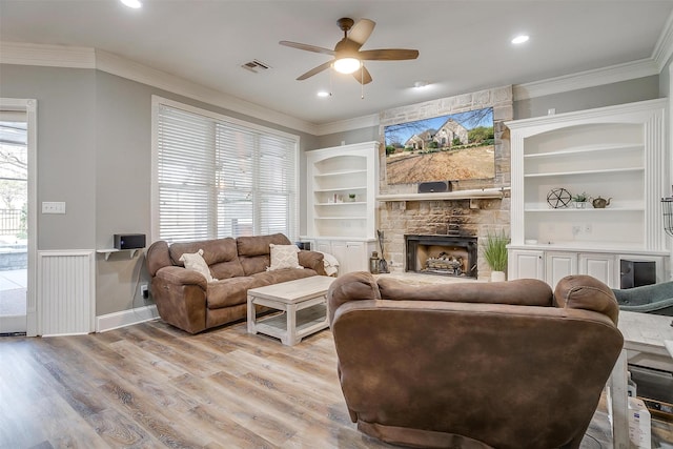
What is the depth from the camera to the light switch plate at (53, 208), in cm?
353.9
